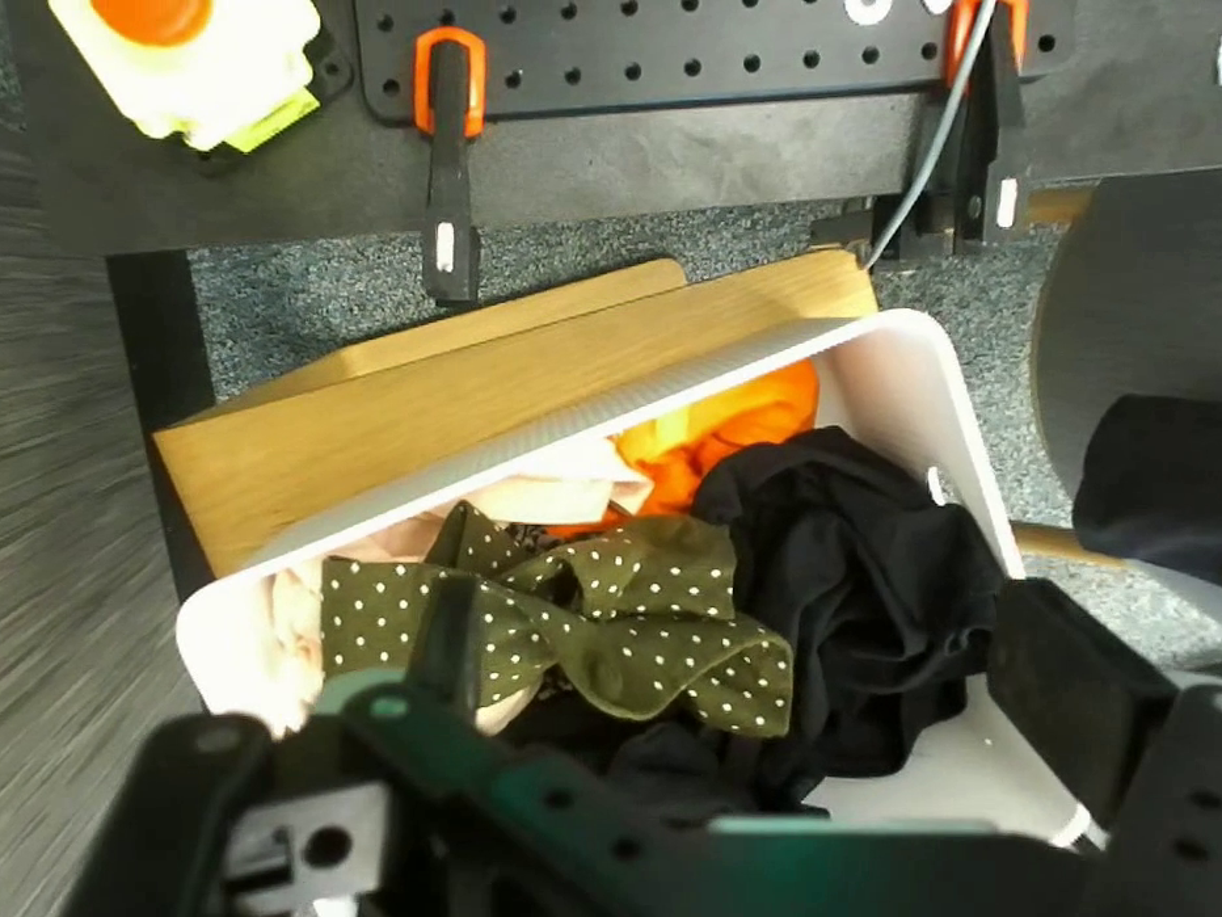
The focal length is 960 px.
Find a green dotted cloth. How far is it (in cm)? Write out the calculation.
Position in the image: (610, 608)
Edge pixels: (324, 580), (773, 633)
Span in the image = √((773 - 324)² + (633 - 580)²) = 452 px
Real span ≈ 22.7 cm
Distance from the camera = focal length · real span / span in the image = 960 · 22.7 / 452 = 48.2 cm
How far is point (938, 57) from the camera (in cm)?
40.5
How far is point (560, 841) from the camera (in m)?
0.085
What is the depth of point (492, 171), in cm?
41.7
